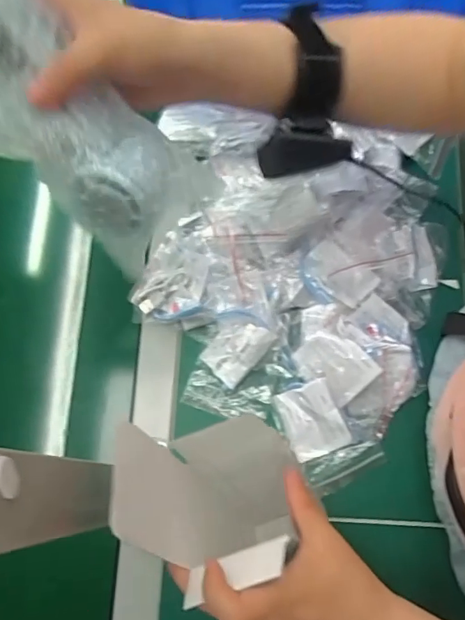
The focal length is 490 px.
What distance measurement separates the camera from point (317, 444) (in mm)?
458

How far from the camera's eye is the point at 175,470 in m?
0.33

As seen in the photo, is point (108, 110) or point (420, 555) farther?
point (420, 555)

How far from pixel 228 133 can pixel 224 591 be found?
1.409 ft

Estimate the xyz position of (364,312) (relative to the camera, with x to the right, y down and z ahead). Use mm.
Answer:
(132, 7, 491)

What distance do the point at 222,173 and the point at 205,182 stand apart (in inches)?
7.53

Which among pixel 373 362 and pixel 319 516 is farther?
pixel 373 362

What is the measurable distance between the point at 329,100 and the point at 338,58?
2.7 centimetres

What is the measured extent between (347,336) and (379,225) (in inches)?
5.39

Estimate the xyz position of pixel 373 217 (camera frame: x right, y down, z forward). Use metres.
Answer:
(0.151, -0.093, 0.535)

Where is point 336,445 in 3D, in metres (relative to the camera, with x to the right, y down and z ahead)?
(0.101, 0.133, 0.456)

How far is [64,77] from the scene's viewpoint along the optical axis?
295 mm

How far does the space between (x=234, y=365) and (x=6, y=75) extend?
0.986ft

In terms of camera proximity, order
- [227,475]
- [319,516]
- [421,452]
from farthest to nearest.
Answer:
[421,452], [227,475], [319,516]

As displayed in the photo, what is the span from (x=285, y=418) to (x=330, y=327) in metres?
0.10

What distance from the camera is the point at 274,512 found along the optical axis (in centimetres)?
43.3

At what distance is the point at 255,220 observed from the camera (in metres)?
0.50

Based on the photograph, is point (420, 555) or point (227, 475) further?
point (420, 555)

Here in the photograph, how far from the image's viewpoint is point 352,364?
46.3 centimetres

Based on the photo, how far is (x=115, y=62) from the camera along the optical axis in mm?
302

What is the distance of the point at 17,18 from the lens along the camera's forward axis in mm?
285

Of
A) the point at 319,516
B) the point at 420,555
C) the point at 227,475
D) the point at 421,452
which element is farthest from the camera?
the point at 421,452

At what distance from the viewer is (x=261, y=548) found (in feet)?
0.91
